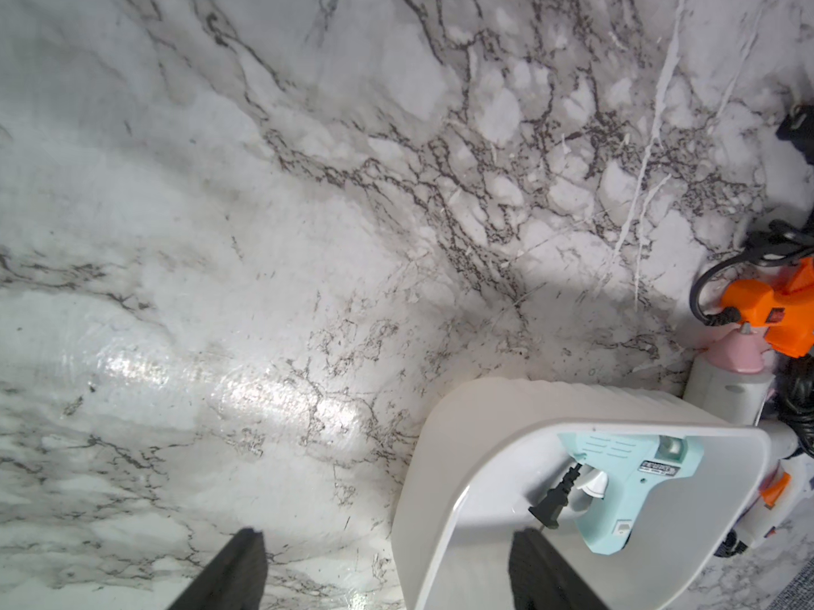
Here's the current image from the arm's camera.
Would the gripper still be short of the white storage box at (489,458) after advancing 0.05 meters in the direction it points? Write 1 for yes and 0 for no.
1

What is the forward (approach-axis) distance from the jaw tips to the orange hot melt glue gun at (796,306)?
0.184 meters

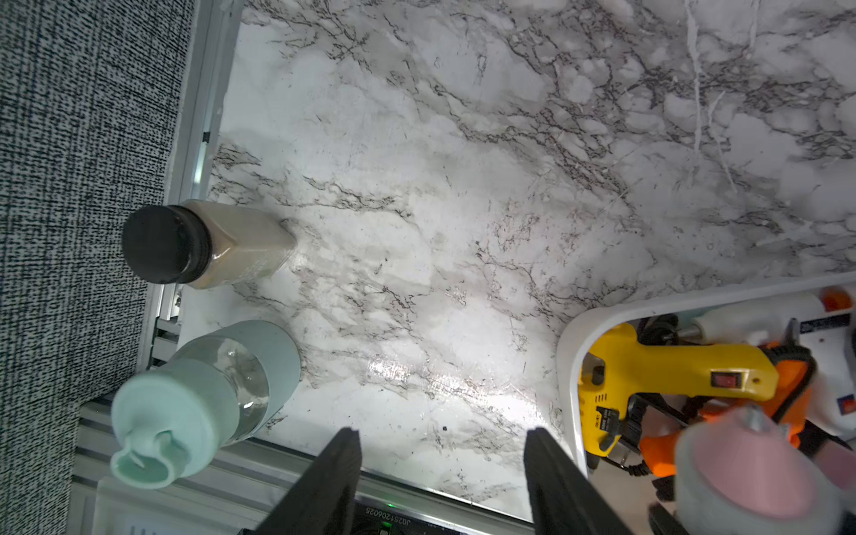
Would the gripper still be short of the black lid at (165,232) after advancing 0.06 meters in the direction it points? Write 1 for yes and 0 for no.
1

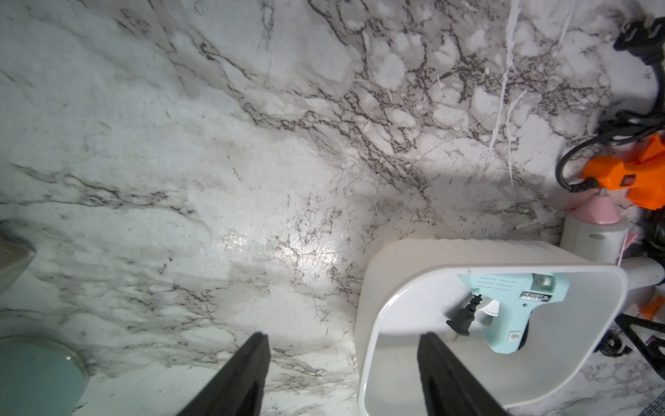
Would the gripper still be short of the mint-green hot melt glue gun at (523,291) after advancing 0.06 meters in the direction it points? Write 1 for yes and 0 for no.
1

